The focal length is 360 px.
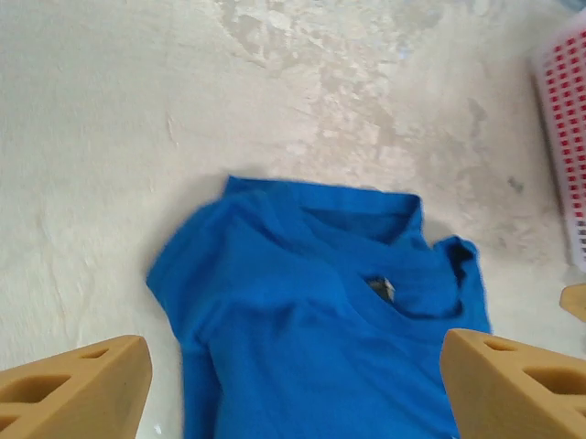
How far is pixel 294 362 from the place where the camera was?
17.5 centimetres

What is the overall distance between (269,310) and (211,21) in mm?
171

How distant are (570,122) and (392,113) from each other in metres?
0.25

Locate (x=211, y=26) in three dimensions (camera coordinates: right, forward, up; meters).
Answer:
(-0.046, 0.212, 0.115)

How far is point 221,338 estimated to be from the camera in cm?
16.5

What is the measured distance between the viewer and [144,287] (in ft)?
0.57

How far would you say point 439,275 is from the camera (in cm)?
23.3

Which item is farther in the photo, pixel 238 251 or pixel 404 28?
pixel 404 28

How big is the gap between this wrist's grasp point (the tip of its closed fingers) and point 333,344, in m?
0.10

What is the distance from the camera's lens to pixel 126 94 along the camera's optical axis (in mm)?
182

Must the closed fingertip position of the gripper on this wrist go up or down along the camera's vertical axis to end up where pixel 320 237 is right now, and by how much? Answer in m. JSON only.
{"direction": "up", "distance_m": 0.022}

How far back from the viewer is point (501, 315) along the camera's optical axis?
33.7cm

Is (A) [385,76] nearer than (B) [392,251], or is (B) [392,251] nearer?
(B) [392,251]

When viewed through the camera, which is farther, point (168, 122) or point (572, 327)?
point (572, 327)

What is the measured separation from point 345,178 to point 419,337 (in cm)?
11.4

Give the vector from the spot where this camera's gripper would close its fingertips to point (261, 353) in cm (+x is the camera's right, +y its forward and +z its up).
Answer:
(-1.4, 7.7, -3.1)

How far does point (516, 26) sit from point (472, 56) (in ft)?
0.42

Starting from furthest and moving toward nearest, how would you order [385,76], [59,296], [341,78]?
[385,76] → [341,78] → [59,296]

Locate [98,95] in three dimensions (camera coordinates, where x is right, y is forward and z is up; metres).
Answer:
(-0.094, 0.175, 0.060)

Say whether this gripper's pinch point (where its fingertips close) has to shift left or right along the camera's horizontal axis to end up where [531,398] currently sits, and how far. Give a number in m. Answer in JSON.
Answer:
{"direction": "right", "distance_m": 0.040}

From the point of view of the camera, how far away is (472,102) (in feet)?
1.16

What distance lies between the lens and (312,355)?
17.9 cm

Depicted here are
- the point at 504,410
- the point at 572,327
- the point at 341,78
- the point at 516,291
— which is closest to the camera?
the point at 504,410

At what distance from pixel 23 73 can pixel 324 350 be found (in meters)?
0.19

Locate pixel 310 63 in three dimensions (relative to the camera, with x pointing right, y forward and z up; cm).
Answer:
(1.5, 24.9, 10.8)

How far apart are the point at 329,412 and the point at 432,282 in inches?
4.06

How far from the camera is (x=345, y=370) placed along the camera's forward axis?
18.8 cm
